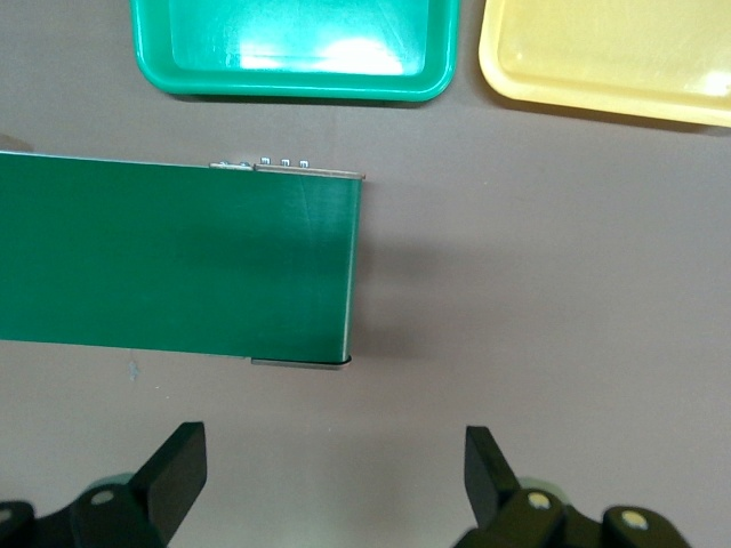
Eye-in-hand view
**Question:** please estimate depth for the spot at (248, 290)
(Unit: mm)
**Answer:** 348 millimeters

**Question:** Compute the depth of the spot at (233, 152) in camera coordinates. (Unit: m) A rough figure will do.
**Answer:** 0.39 meters

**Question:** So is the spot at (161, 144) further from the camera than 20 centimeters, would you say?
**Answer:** yes

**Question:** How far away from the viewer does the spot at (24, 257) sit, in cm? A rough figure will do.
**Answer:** 34 centimeters

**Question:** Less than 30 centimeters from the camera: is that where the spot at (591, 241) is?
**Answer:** no

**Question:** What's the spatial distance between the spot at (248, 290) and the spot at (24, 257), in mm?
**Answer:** 173 millimeters

